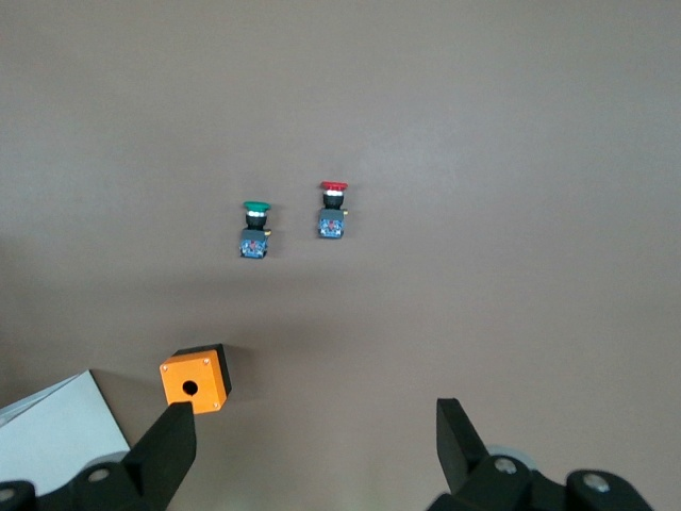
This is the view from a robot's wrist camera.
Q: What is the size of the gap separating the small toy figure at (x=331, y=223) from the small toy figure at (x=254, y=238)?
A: ~2.7 inches.
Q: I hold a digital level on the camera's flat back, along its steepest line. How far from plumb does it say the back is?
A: ~83°.
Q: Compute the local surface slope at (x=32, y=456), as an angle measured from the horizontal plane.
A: ~86°.
